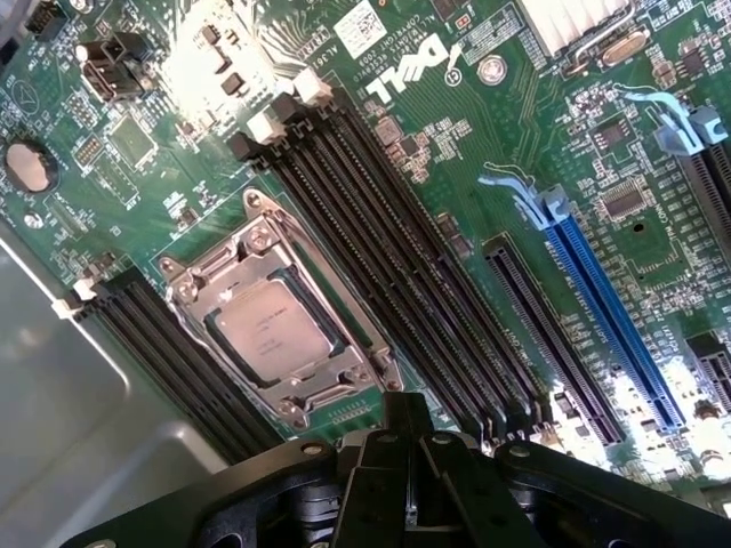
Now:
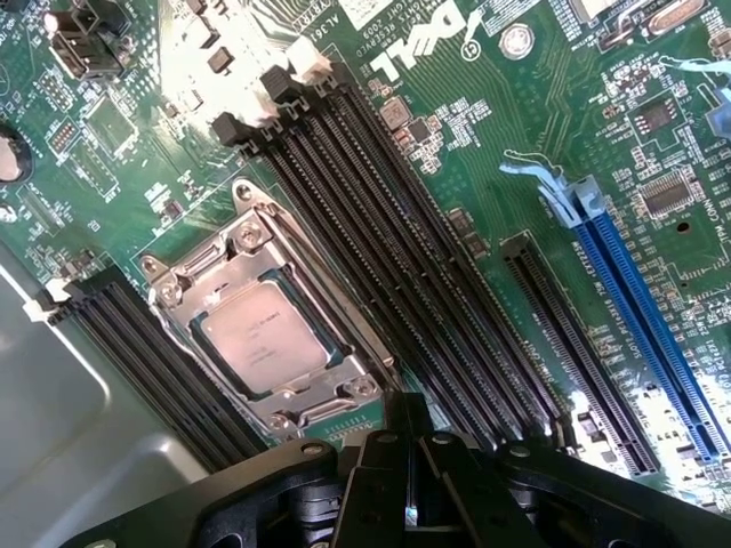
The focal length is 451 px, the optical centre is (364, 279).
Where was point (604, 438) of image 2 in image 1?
[578, 415]
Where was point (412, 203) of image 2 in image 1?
[404, 209]
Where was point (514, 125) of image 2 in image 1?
[492, 141]
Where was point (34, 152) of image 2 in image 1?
[61, 165]
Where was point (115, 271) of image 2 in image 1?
[135, 271]
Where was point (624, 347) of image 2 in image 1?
[592, 333]
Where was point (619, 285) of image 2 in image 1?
[584, 279]
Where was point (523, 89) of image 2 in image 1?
[499, 110]
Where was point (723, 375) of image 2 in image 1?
[677, 356]
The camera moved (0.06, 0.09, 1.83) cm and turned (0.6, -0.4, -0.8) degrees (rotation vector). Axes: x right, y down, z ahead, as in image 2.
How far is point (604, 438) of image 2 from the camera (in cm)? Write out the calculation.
Match in image 1: (578, 415)
Lens distortion: small
Without the rotation = (578, 415) rotated by (-0.6, 0.4, 0.8) degrees = (581, 424)
Parallax in x = 581 - 604 = -23 px
Pixels from centre = 581 - 364 = 217 px
Depth = (focal length * move right - pixels from centre * move ahead) / parallax = (451 * 0.06 - 217 * 1.83) / (-23) = (27.06 - 397.11) / (-23) = -370.05 / (-23) = 16.1 cm
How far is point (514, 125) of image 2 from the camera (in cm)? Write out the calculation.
Match in image 1: (492, 141)
Lens distortion: small
Without the rotation = (492, 141) rotated by (-0.6, 0.4, 0.8) degrees = (497, 148)
Parallax in y = 148 - 125 = 23 px
Pixels from centre = 148 - 279 = -131 px
Depth = (focal length * move down - pixels from centre * move ahead) / parallax = (451 * 0.09 - (-131) * 1.83) / 23 = (40.59 - (-239.73)) / 23 = 280.32 / 23 = 12.2 cm
